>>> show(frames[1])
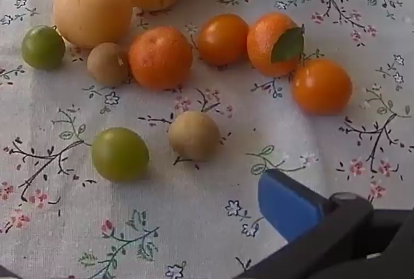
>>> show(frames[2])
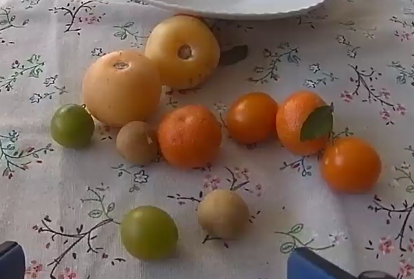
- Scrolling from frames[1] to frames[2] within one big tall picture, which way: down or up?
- up
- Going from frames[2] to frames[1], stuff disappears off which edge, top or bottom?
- top
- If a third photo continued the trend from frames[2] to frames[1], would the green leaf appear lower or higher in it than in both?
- higher
